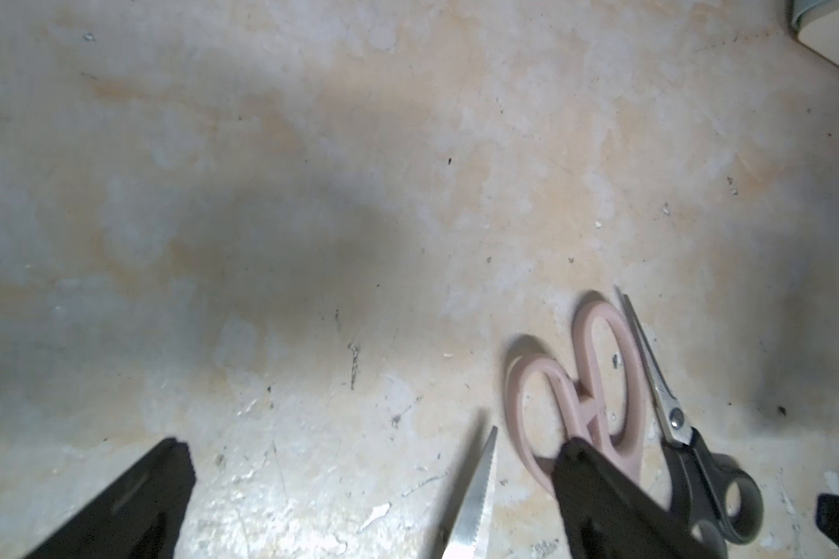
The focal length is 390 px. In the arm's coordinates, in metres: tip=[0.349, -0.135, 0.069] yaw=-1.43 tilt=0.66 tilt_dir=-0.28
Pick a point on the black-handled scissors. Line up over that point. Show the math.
Black-handled scissors: pixel (706, 476)
Spot straight below the gripper: (342, 395)
Offset right in the image: about 0.181 m
Offset up in the image: about -0.050 m
Image right, in the arm's axes = (cos(yaw), sin(yaw)) = (cos(-1.43), sin(-1.43)) = (0.140, -0.990)
Image up, in the arm's axes = (-sin(yaw), cos(yaw)) = (0.990, 0.140)
Move = offset right * image right + offset up * image up = 0.181 * (0.140, -0.990) + (-0.050) * (0.990, 0.140) = (-0.024, -0.186) m
New position = tip + move = (0.349, -0.135) + (-0.024, -0.186) = (0.325, -0.321) m
Distance to move = sqrt((-0.024)^2 + (-0.186)^2) = 0.188 m
Lined up before moving (within 0.02 m)? 0.188 >= 0.02, so no
